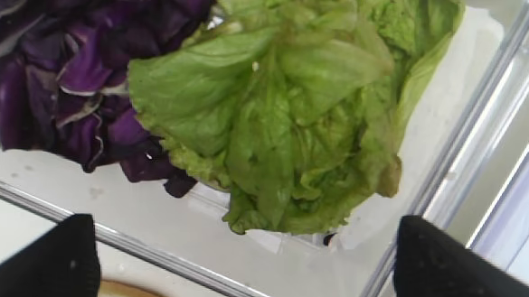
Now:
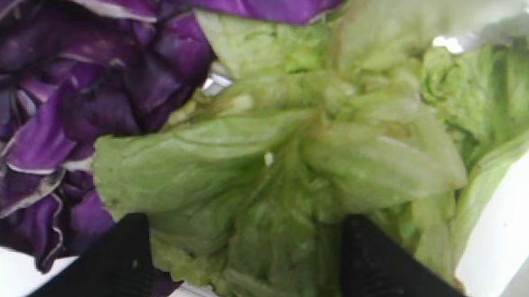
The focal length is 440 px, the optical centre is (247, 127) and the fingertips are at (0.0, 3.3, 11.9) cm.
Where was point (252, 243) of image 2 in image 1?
[244, 132]
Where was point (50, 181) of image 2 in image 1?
[91, 104]
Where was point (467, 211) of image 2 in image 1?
[403, 106]
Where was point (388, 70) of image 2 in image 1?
out of view
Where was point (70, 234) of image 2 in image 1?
[108, 145]
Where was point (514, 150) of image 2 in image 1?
[433, 56]
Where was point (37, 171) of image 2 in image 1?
[83, 93]
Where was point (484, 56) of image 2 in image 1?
out of view
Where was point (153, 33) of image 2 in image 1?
out of view
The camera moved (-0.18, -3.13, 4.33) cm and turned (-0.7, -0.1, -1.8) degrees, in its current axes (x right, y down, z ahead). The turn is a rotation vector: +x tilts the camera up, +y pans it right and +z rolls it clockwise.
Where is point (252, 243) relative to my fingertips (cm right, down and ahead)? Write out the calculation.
In image 1: (244, 132)
Lens distortion: small
Without the rotation = (244, 132) rotated by (0.7, 0.1, 1.8) degrees = (245, 127)
Disparity in y = 127 - 243 = -116 px
Pixels from centre = 127 - 127 = 0 px
Depth = (focal length · move down - pixels from centre · move ahead) / disparity = (440 · (-3.13) - 0 · 4.33) / (-116) = (-1377.2 - 0) / (-116) = -1377.2 / (-116) = 11.9 cm
Right of the camera = (x - centre x) · depth / focal length = (252 - 247) · 11.9 / 440 = 0.1 cm
Down from the camera = (y - centre y) · depth / focal length = (243 - 127) · 11.9 / 440 = 3.1 cm
From the fingertips = (right, down, depth) - fingertips = (0.1, 3.1, 11.9) - (0.0, 3.3, 11.9) = (0.1, -0.2, 0.0) cm
Would the fingertips close on that exact spot? yes
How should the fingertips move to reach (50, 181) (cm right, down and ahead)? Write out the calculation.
In image 1: (91, 104)
Lens distortion: small
Without the rotation = (91, 104) rotated by (0.7, 0.1, 1.8) degrees = (93, 94)
Disparity in y = 94 - 181 = -87 px
Pixels from centre = 94 - 127 = -33 px
Depth = (focal length · move down - pixels from centre · move ahead) / disparity = (440 · (-3.13) - (-33) · 4.33) / (-87) = (-1377.2 - (-142.89)) / (-87) = -1234.31 / (-87) = 14.2 cm
Right of the camera = (x - centre x) · depth / focal length = (50 - 247) · 14.2 / 440 = -6.4 cm
Down from the camera = (y - centre y) · depth / focal length = (181 - 127) · 14.2 / 440 = 1.7 cm
From the fingertips = (right, down, depth) - fingertips = (-6.4, 1.7, 14.2) - (0.0, 3.3, 11.9) = (-6.4, -1.6, 2.3) cm
Would the fingertips close on that exact spot? no
